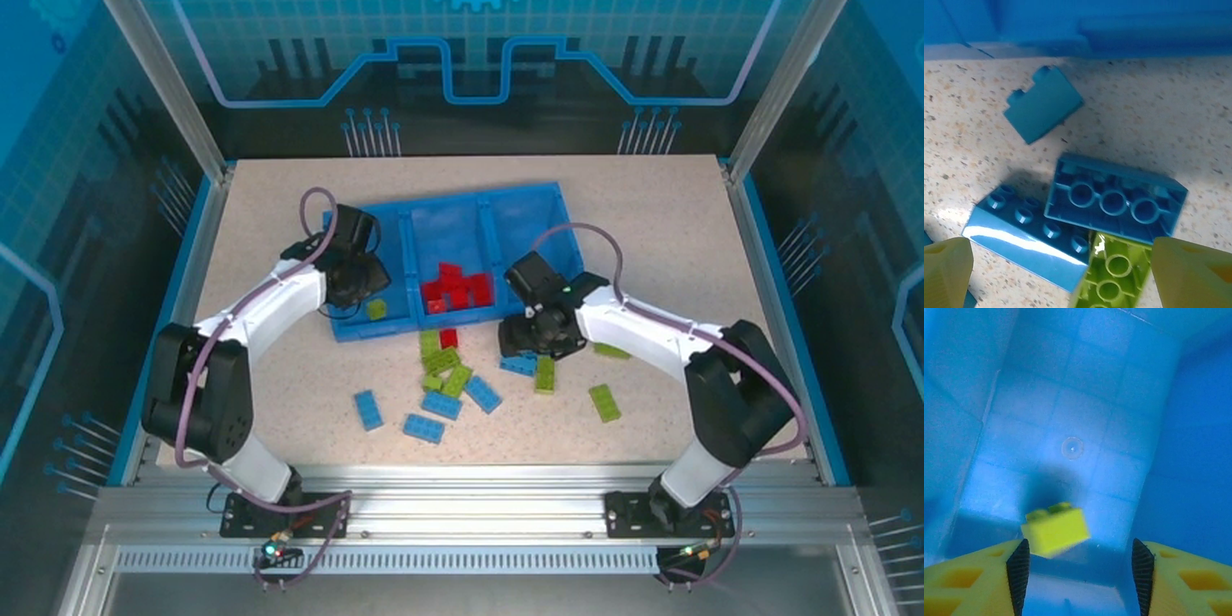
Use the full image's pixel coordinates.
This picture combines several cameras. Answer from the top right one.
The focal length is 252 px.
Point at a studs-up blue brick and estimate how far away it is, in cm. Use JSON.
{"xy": [1027, 235], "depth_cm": 12.2}
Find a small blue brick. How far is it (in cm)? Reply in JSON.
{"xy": [1043, 102], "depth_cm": 11.0}
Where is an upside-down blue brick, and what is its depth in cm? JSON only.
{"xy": [1114, 199], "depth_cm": 12.8}
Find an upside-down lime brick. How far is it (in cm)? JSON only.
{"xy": [1111, 281], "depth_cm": 13.2}
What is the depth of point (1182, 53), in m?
0.110
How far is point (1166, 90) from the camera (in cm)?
13.2
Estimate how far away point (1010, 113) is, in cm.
11.2
